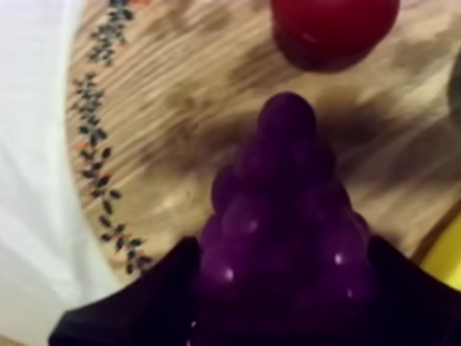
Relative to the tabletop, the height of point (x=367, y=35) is 39 millimetres.
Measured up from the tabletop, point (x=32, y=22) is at 0 millimetres.
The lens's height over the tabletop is 172 millimetres.
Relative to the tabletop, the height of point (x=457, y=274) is 41 millimetres.
